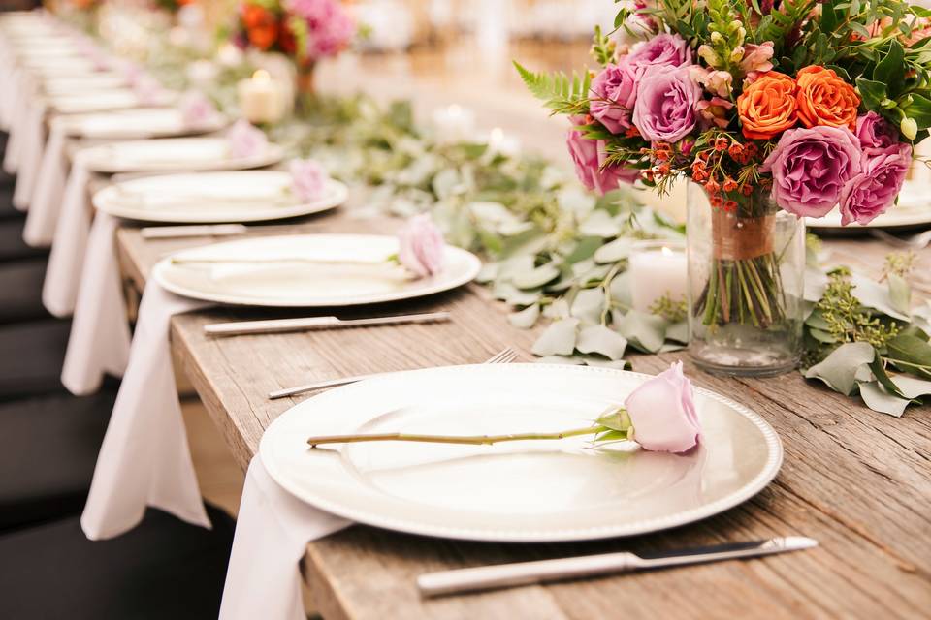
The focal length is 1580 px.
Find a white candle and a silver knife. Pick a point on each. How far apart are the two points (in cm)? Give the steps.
White candle: at (657, 274), depth ≈ 130.1 cm
Silver knife: at (597, 565), depth ≈ 91.0 cm
Gap across the image ≈ 19.4 cm
Depth gap = 130.1 - 91.0 = 39.1 cm
Distance = √(gap across the image² + depth gap²) = √(19.4² + 39.1²) = 43.6 cm
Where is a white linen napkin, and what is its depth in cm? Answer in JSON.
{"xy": [144, 433], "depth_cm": 143.1}
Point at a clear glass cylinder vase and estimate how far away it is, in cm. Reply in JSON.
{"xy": [745, 283], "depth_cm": 119.3}
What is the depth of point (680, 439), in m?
0.99
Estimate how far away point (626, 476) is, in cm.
98.4
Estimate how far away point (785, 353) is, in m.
1.20
